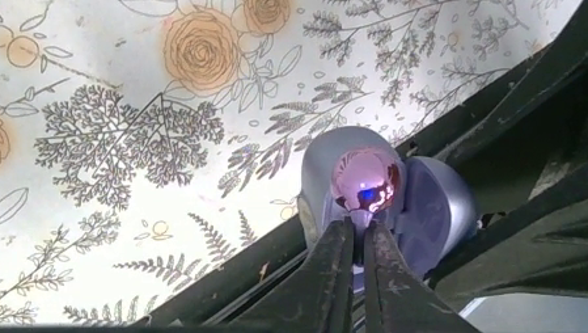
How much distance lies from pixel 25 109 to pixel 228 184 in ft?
0.334

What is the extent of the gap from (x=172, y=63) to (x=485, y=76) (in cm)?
22.5

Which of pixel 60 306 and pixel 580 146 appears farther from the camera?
pixel 60 306

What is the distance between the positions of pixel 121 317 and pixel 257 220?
0.085 metres

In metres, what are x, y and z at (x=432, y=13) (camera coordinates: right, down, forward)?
(0.089, -0.098, 0.353)

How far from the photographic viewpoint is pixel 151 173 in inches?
11.26

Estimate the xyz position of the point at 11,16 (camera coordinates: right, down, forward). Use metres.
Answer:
(-0.113, -0.061, 0.242)

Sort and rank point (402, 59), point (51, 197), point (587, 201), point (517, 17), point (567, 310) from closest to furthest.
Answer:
point (587, 201) < point (51, 197) < point (402, 59) < point (517, 17) < point (567, 310)

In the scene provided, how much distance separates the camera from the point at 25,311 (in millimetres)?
272

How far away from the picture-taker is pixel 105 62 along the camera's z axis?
0.264 metres

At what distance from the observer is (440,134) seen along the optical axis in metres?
0.382

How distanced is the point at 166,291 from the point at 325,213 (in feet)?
0.545

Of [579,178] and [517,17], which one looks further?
[517,17]

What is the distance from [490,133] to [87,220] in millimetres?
192

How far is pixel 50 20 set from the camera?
249 mm

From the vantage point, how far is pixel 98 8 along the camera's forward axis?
0.257 metres

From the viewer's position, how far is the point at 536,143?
174 millimetres

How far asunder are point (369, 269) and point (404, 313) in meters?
0.023

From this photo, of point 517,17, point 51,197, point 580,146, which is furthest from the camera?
point 517,17

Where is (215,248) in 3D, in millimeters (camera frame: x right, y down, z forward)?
(-41, 44, 313)

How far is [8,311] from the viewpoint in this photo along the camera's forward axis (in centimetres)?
26.8

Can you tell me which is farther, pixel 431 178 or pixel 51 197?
pixel 51 197

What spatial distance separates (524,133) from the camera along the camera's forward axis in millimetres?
169
